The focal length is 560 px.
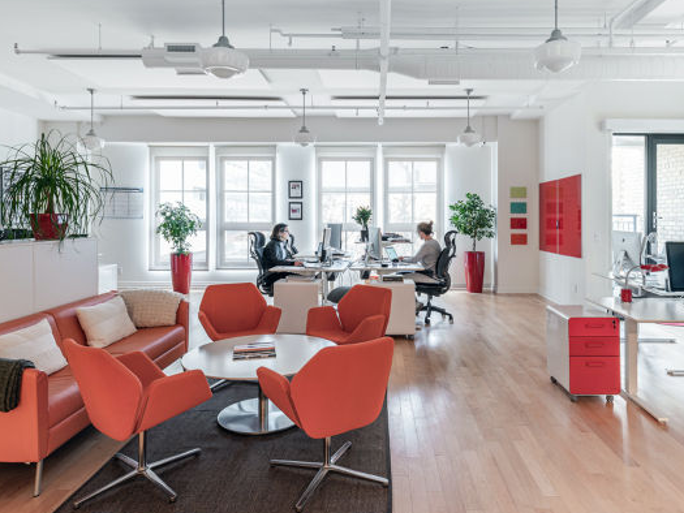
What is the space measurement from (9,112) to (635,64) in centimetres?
989

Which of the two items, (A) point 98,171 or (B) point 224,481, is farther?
(A) point 98,171

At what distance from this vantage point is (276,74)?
7471 mm

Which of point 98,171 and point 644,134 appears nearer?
point 644,134

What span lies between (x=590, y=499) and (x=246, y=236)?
9486 millimetres

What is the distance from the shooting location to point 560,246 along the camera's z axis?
30.2 ft

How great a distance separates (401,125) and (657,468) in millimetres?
8611

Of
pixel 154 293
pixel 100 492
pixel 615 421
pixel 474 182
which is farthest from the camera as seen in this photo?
pixel 474 182

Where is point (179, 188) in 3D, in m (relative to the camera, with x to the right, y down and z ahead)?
(-3.33, -1.40, 11.65)

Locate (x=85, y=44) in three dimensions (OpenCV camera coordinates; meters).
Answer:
(-3.04, -2.50, 6.83)

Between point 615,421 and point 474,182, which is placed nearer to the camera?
point 615,421

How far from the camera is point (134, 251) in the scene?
37.6 feet

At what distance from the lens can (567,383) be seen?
4370mm

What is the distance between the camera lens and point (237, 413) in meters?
4.12

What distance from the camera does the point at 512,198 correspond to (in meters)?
10.6

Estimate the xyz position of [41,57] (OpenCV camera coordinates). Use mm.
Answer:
(-3708, -2445, 7122)

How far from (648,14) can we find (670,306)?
2.72m

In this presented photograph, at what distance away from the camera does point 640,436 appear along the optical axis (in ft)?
11.9

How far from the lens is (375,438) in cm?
369

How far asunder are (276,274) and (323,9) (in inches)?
138

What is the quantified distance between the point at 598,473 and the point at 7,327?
377 centimetres

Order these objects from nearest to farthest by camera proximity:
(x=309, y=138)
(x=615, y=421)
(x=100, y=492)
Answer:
(x=100, y=492) < (x=615, y=421) < (x=309, y=138)

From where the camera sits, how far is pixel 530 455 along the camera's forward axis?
11.1ft
